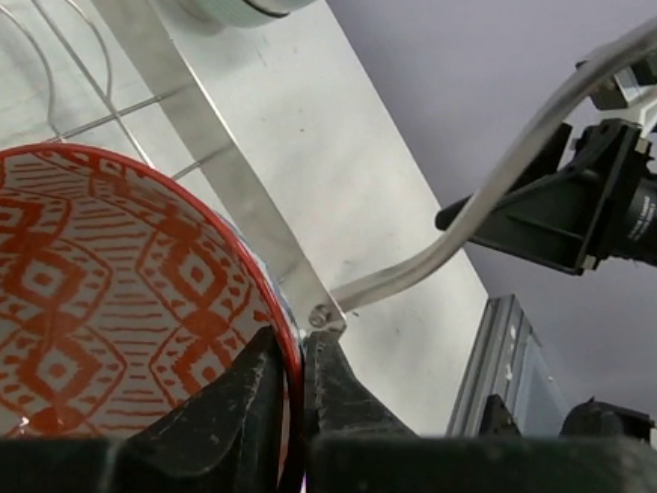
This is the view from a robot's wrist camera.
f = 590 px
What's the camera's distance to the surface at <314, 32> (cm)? 60.5cm.
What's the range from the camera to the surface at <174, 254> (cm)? 16.7cm.
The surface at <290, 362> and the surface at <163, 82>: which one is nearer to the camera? The surface at <290, 362>.
